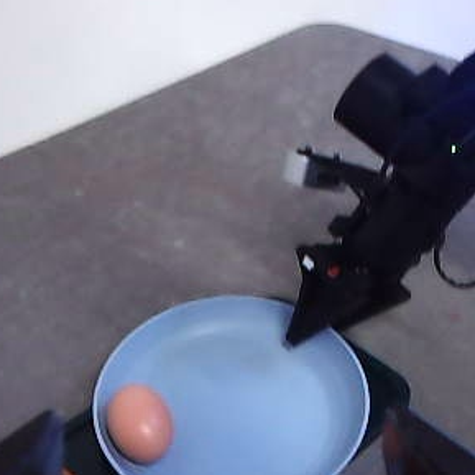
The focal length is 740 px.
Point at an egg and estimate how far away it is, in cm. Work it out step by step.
Pixel: (138, 413)
Edges: (112, 396), (166, 449)
Apparent span = √((166 − 112)² + (449 − 396)²) = 76 px
Actual span ≈ 5.4 cm
Depth = focal length × actual span ÷ apparent span = 740 × 5.4 ÷ 76 = 52.6 cm
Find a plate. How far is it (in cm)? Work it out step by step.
Pixel: (270, 413)
Edges: (92, 406), (368, 406)
Apparent span = 368 − 92 = 276 px
Actual span ≈ 20.2 cm
Depth = focal length × actual span ÷ apparent span = 740 × 20.2 ÷ 276 = 54.2 cm
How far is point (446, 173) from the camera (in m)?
0.505
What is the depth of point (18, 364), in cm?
61.8
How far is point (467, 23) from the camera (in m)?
1.534
